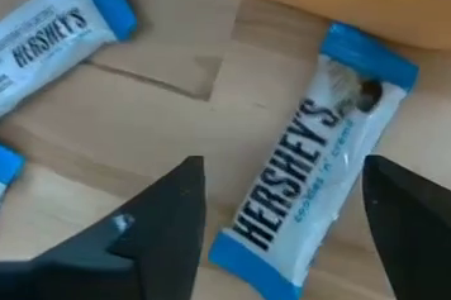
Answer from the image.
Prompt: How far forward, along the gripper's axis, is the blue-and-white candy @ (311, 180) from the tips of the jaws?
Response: 0.025 metres

